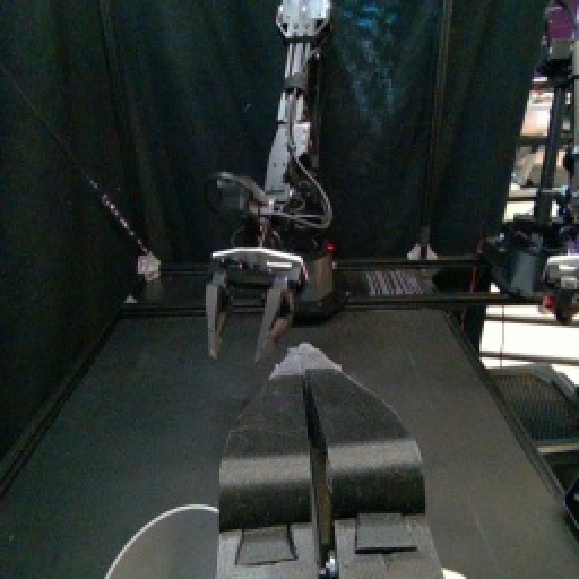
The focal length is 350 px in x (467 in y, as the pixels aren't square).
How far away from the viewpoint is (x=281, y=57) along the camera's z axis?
0.904 m
